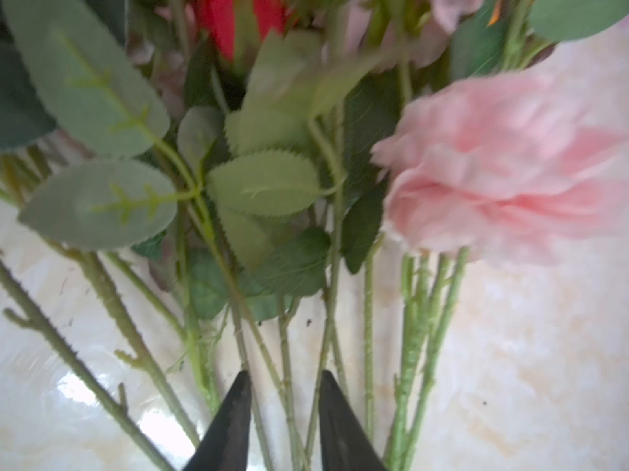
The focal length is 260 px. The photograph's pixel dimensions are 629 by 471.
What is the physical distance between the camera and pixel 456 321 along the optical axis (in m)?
0.202

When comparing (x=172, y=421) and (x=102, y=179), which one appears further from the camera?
(x=172, y=421)

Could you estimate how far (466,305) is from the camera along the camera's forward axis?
0.674ft

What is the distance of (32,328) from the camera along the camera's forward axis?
0.371ft

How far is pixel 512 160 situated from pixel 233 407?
102mm

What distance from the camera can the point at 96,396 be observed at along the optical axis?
0.393 feet

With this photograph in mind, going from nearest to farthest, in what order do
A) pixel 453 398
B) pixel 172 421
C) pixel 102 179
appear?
1. pixel 102 179
2. pixel 172 421
3. pixel 453 398

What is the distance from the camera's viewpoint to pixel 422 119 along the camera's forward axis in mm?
93

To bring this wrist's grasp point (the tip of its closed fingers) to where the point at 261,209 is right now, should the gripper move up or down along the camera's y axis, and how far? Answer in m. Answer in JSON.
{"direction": "up", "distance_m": 0.061}

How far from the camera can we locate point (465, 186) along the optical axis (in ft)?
0.285

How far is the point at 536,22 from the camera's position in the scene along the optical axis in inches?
5.91

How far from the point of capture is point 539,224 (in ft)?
0.290

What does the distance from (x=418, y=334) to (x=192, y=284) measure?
11.7cm

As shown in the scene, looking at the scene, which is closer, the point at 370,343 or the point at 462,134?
the point at 462,134

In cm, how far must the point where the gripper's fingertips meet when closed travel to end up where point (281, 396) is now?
7.4

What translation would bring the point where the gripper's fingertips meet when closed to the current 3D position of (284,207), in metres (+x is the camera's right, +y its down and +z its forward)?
(-0.001, -0.062, 0.018)

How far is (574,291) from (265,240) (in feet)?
0.875

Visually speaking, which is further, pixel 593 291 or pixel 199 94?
pixel 593 291

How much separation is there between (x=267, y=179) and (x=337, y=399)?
0.074m

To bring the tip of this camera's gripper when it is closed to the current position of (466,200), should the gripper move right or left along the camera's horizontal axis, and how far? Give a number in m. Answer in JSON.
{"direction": "right", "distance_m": 0.059}

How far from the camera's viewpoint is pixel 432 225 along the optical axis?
0.095 m

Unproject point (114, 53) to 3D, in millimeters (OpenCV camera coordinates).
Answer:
(-67, -58, 81)

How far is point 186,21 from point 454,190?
0.423 ft

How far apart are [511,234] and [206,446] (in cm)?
10.3

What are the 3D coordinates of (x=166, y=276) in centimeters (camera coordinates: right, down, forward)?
(-6.9, 1.8, 11.5)

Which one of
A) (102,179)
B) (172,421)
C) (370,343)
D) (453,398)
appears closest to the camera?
(102,179)

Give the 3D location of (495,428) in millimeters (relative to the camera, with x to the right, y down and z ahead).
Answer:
(131, 132, 212)
